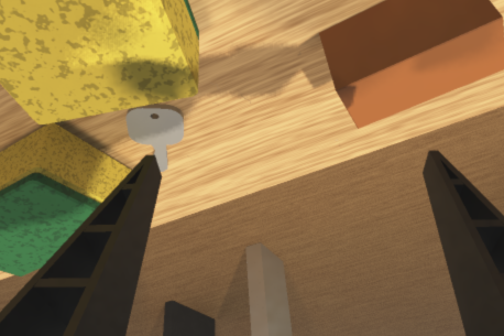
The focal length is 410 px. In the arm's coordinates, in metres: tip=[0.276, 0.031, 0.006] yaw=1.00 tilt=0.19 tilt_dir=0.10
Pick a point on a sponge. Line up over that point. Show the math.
Sponge: at (70, 21)
Going straight down, the gripper lands at: (268, 23)
Error right in the picture ≈ -0.059 m
Error up in the picture ≈ 0.032 m
Picture right, in the arm's axes = (cos(yaw), sin(yaw)) = (cos(1.00), sin(1.00)) = (0.540, 0.841)
Picture up, in the arm's axes = (-sin(yaw), cos(yaw)) = (-0.841, 0.540)
Move = error right × picture right + error up × picture up = -0.059 × (0.540, 0.841) + 0.032 × (-0.841, 0.540) = (-0.059, -0.032) m
New position = tip + move = (0.276, 0.031) + (-0.059, -0.032) = (0.217, -0.001) m
Length of the move = √((-0.059)² + (-0.032)²) = 0.067 m
Already lined up (within 0.02 m)? 0.067 ≥ 0.02, so no
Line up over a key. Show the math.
Key: at (156, 128)
Going straight down, the gripper lands at: (268, 23)
Error right in the picture ≈ -0.059 m
Error up in the picture ≈ -0.053 m
Picture right, in the arm's axes = (cos(yaw), sin(yaw)) = (cos(1.00), sin(1.00)) = (0.540, 0.841)
Picture up, in the arm's axes = (-sin(yaw), cos(yaw)) = (-0.841, 0.540)
Move = error right × picture right + error up × picture up = -0.059 × (0.540, 0.841) + (-0.053) × (-0.841, 0.540) = (0.013, -0.078) m
New position = tip + move = (0.276, 0.031) + (0.013, -0.078) = (0.289, -0.047) m
Length of the move = √(0.013² + (-0.078)²) = 0.079 m
Already lined up (within 0.02 m)? 0.079 ≥ 0.02, so no
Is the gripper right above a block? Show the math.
Block: at (415, 46)
Going straight down, the gripper lands at: (268, 23)
Error right in the picture ≈ 0.050 m
Error up in the picture ≈ 0.007 m (as if seen from straight overhead; perspective puts the point's pixel below the landing spot)
Picture right, in the arm's axes = (cos(yaw), sin(yaw)) = (cos(1.00), sin(1.00)) = (0.540, 0.841)
Picture up, in the arm's axes = (-sin(yaw), cos(yaw)) = (-0.841, 0.540)
Move = error right × picture right + error up × picture up = 0.050 × (0.540, 0.841) + 0.007 × (-0.841, 0.540) = (0.021, 0.046) m
New position = tip + move = (0.276, 0.031) + (0.021, 0.046) = (0.297, 0.077) m
Length of the move = √(0.021² + 0.046²) = 0.051 m
Lined up (within 0.02 m)? 0.051 ≥ 0.02, so no
